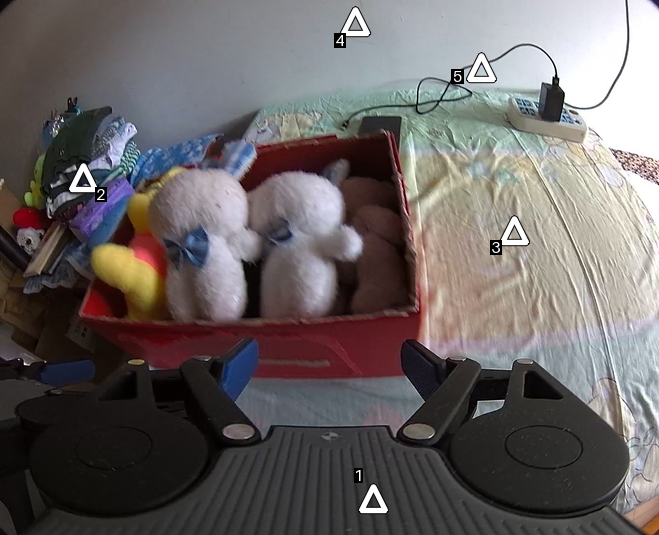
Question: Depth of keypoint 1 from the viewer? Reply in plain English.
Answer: 3.9 cm, roughly.

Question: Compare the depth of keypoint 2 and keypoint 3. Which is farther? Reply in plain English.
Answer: Keypoint 2 sits farther back.

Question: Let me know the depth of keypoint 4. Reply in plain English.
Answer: About 47.3 cm.

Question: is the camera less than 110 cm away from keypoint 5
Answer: yes

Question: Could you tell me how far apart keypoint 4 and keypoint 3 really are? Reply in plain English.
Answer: About 50.3 cm apart.

